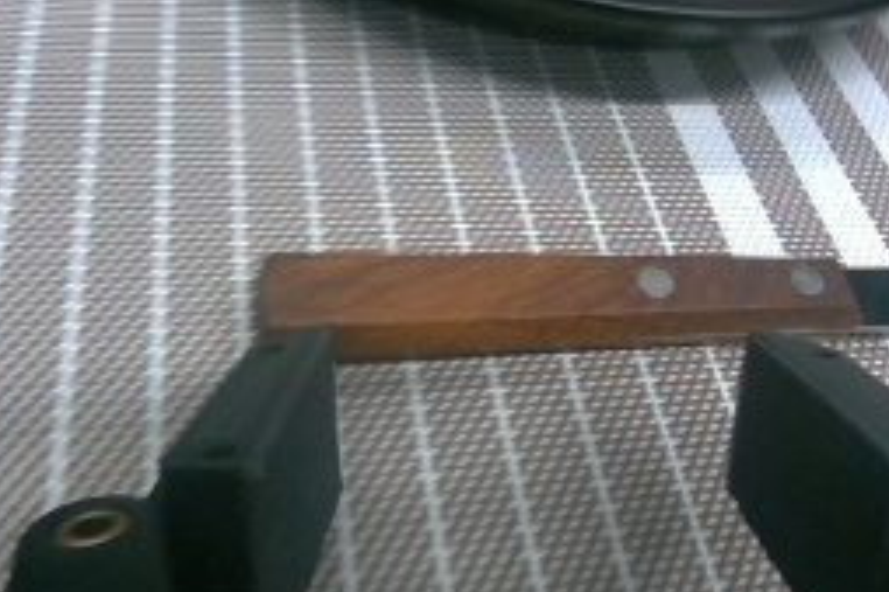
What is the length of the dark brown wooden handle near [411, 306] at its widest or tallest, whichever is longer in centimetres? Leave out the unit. 9.6
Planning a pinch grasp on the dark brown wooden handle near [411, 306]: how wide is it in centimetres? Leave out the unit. 1.5
